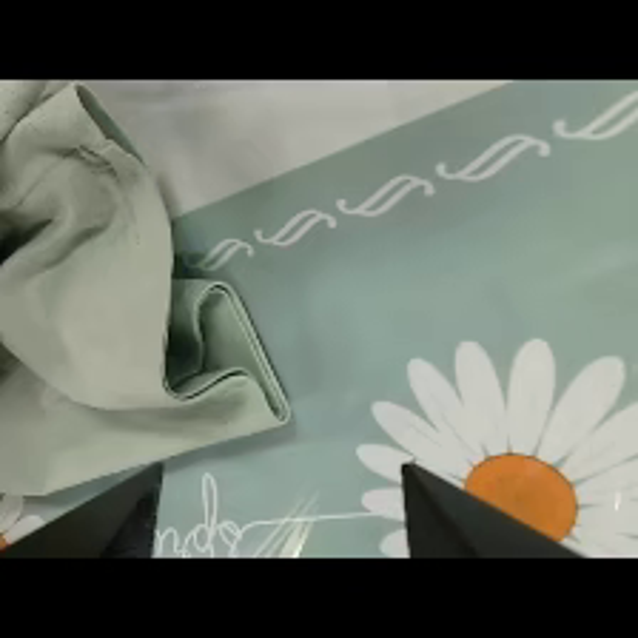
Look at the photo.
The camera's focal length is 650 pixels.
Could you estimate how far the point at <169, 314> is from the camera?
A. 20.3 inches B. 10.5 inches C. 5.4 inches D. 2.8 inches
B.
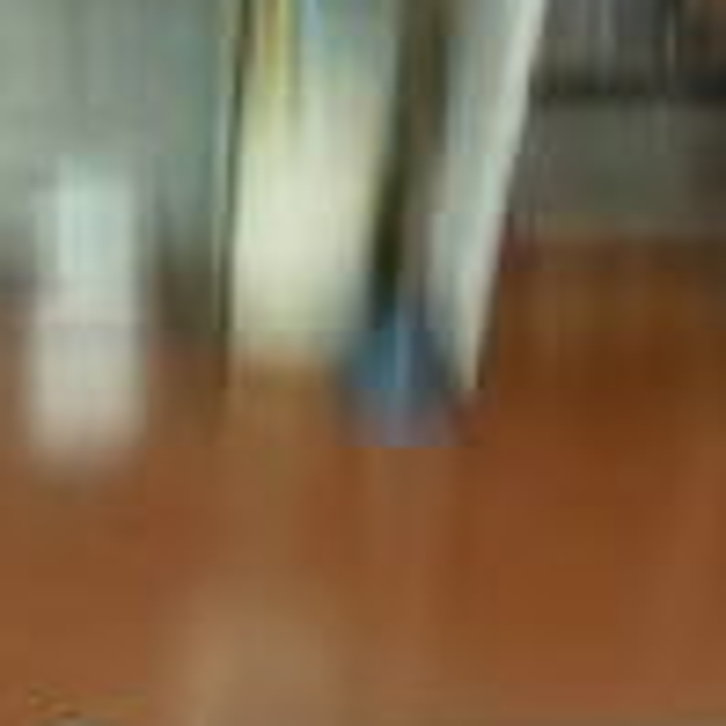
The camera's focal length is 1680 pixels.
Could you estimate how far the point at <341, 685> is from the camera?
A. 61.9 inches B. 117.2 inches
A.
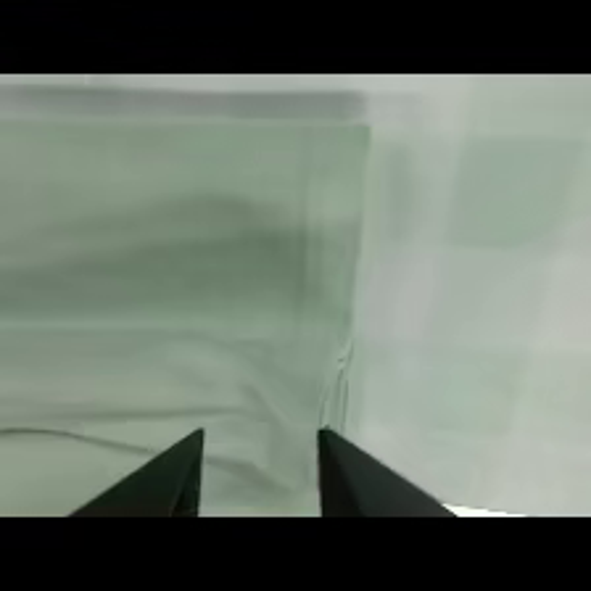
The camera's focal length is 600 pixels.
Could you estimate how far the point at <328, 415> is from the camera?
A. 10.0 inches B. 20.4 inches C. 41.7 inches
A.
